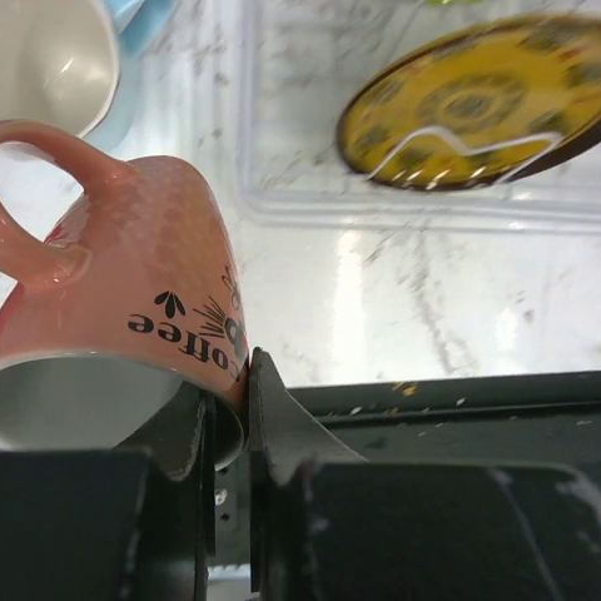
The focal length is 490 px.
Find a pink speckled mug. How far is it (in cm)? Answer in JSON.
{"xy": [122, 312], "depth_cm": 10.4}
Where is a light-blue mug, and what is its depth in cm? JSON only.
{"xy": [56, 63], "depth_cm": 30.0}
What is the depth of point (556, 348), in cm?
37.6
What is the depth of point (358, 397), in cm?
37.7
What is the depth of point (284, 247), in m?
0.346
